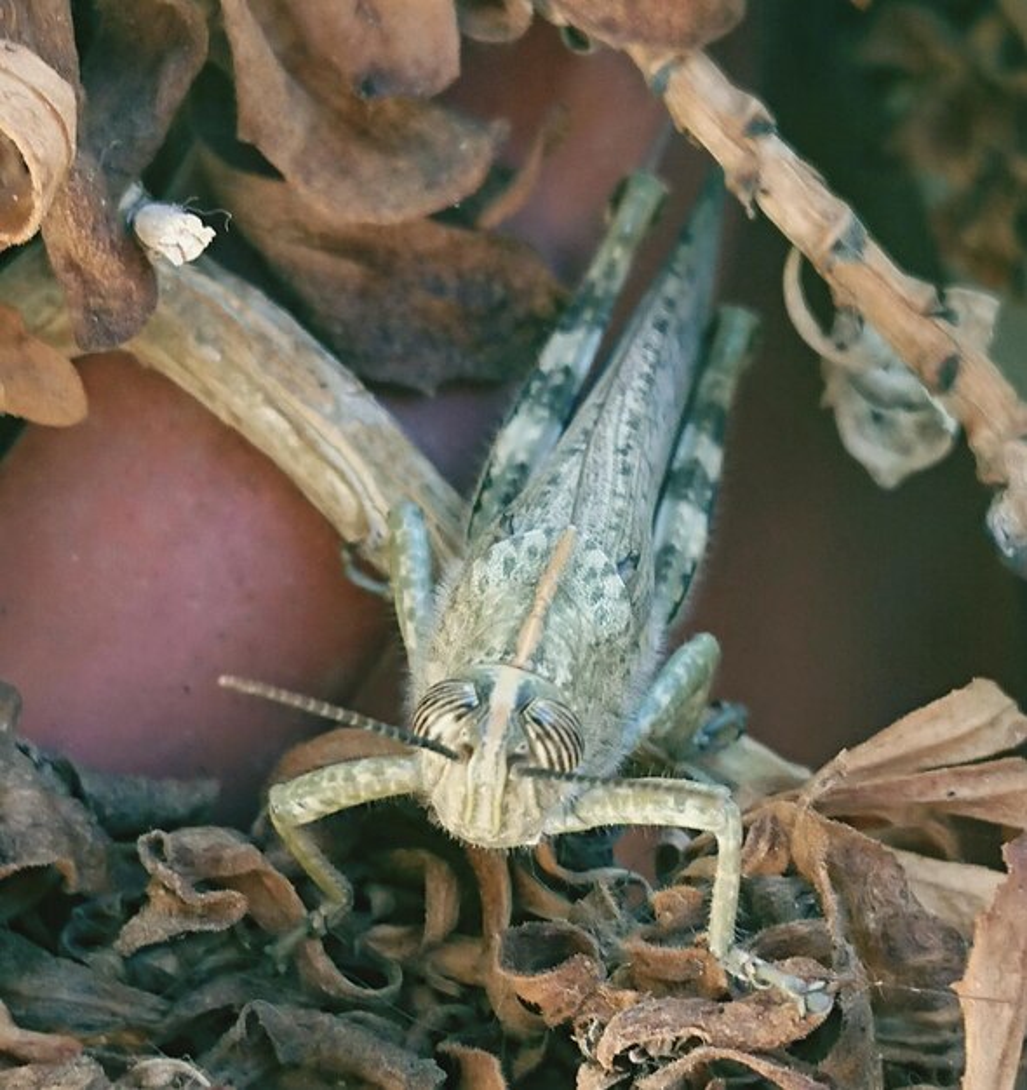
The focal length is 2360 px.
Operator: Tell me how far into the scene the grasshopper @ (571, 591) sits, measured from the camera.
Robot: approx. 131 mm
